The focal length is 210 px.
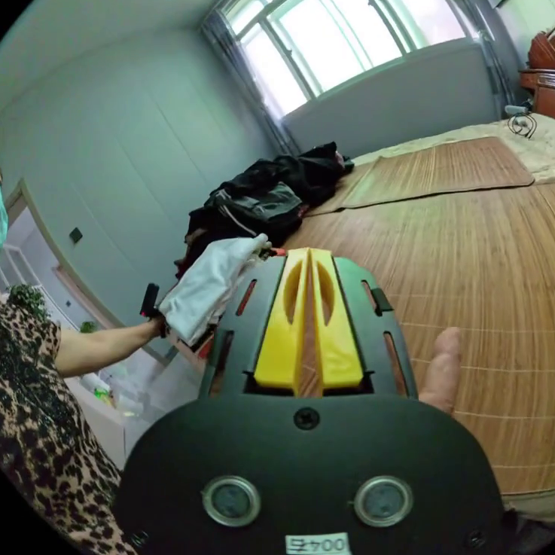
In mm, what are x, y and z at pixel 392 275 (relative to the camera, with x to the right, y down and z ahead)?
(252, 0, 417)

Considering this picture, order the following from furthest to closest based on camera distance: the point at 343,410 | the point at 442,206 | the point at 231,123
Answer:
the point at 231,123
the point at 442,206
the point at 343,410

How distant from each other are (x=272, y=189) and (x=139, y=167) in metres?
1.501

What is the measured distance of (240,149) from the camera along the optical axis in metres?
2.179

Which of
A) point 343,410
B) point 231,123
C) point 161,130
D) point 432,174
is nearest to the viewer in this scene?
point 343,410

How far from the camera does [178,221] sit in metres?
1.860

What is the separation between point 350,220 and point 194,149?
1.969 m

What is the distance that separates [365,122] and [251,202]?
1.598 m

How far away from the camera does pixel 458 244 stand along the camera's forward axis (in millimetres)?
350

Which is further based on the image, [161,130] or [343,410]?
[161,130]

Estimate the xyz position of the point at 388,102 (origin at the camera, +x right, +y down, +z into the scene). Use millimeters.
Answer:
(943, -1582, 1298)

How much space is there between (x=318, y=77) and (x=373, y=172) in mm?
1772

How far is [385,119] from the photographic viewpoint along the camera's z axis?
4.690 feet

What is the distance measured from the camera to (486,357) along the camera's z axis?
189 millimetres

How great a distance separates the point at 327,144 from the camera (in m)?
1.090

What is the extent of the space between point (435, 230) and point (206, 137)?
7.766 feet

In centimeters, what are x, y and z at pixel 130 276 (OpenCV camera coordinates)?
(-129.6, 1.8, 163.4)

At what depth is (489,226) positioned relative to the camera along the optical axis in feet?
1.031

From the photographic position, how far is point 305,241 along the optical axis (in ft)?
2.585

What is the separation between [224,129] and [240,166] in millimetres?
504

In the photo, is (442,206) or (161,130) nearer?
(442,206)

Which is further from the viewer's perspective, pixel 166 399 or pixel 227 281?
pixel 166 399

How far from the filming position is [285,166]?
103.4cm
